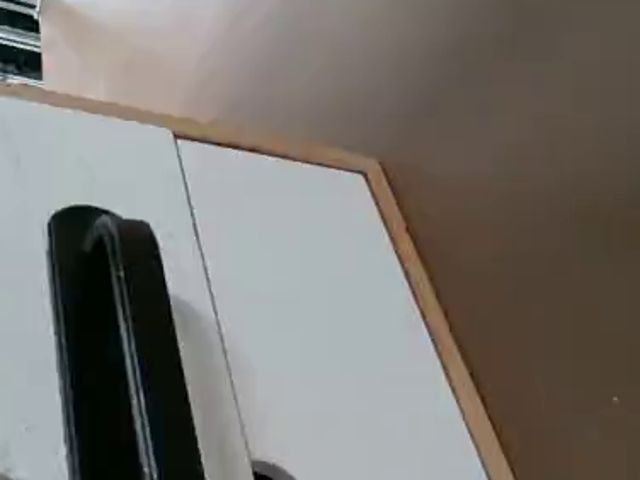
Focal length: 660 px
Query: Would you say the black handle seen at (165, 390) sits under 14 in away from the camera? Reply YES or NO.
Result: YES
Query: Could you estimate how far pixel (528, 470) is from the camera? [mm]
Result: Roughly 251 mm.
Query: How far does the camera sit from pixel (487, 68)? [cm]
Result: It's roughly 29.6 cm from the lens.
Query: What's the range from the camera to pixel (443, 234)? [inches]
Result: 12.0 in, roughly.
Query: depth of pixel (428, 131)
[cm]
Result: About 32.1 cm from the camera.
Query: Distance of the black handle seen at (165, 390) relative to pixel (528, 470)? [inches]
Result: About 6.2 in apart.
